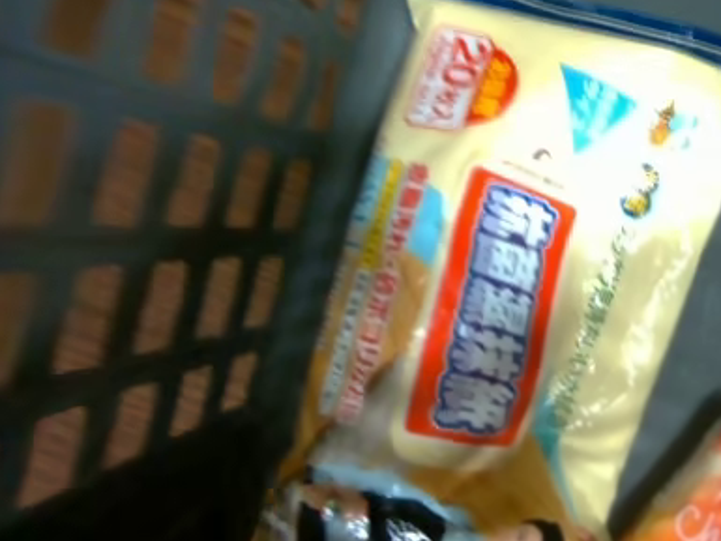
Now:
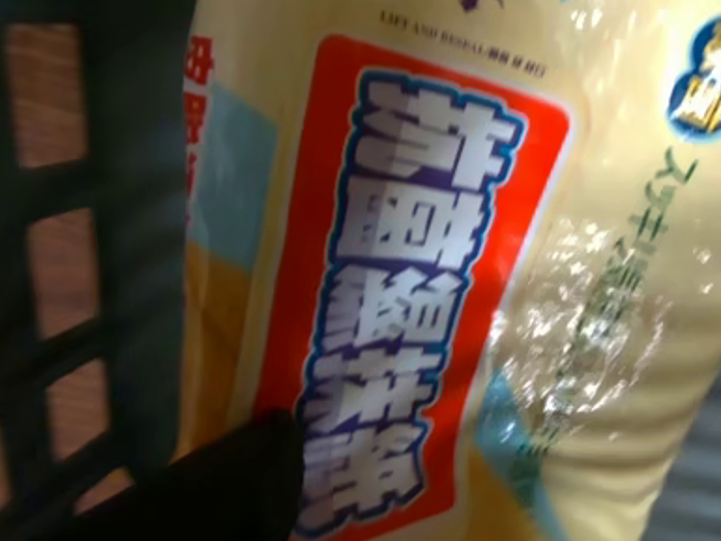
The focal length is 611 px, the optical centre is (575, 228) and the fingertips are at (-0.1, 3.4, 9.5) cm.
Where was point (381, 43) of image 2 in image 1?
[498, 172]
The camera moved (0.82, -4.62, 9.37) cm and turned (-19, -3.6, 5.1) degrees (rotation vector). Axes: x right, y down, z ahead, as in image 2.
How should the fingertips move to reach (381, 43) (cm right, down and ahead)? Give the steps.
Match in image 1: (498, 172)
Lens distortion: small
With the camera's turn undone = (498, 172) rotated by (19, 3.6, -5.1) degrees = (517, -39)
Parallax in x = 517 - 381 = 136 px
Pixels from centre = 517 - 575 = -58 px
Depth = (focal length * move right - pixels from centre * move ahead) / parallax = (611 * 0.82 - (-58) * 9.37) / 136 = (501.02 - (-543.46)) / 136 = 1044.48 / 136 = 7.7 cm
Right of the camera = (x - centre x) * depth / focal length = (381 - 575) * 7.7 / 611 = -2.4 cm
Down from the camera = (y - centre y) * depth / focal length = (43 - 228) * 7.7 / 611 = -2.3 cm
From the fingertips = (right, down, depth) - fingertips = (-2.4, -2.3, 7.7) - (-0.1, 3.4, 9.5) = (-2.3, -5.7, -1.8) cm
Is that point where the fingertips would close? no
